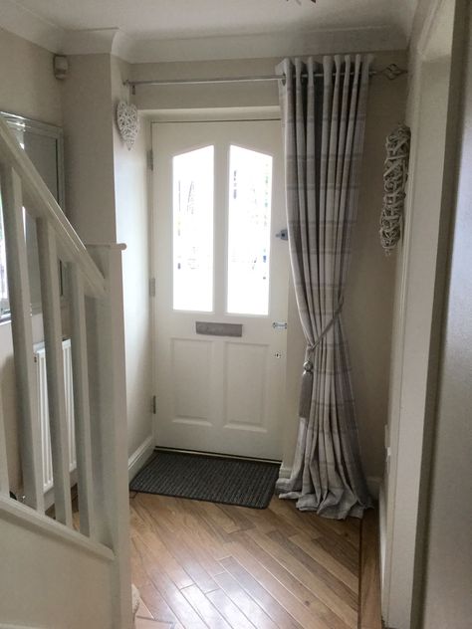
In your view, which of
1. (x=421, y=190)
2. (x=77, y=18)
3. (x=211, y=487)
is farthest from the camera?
(x=211, y=487)

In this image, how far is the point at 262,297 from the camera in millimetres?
3391

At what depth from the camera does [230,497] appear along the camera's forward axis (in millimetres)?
3139

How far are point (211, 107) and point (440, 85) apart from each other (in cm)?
153

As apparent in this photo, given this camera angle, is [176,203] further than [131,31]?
Yes

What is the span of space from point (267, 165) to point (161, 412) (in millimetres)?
1731

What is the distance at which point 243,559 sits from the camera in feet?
8.55

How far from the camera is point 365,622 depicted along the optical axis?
2.21 m

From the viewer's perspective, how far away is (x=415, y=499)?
6.72 feet

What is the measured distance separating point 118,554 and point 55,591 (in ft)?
0.95

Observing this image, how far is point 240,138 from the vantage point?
3.23m

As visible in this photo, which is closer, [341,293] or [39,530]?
[39,530]

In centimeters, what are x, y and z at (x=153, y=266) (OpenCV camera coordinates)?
(-52, -31, 349)

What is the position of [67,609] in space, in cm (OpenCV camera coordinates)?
(-45, 79, 146)

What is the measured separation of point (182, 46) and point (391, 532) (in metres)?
2.58

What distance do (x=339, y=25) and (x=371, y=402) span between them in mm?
1968

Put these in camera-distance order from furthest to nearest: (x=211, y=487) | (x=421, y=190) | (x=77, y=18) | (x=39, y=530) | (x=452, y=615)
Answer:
1. (x=211, y=487)
2. (x=77, y=18)
3. (x=421, y=190)
4. (x=39, y=530)
5. (x=452, y=615)

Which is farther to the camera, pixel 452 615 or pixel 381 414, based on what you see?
pixel 381 414

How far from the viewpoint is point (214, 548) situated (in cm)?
269

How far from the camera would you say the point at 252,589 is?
2.40 m

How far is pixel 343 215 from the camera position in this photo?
2.81 metres

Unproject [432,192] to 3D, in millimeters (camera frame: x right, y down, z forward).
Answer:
(673, -418, 1879)

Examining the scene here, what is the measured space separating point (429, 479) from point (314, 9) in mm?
2139
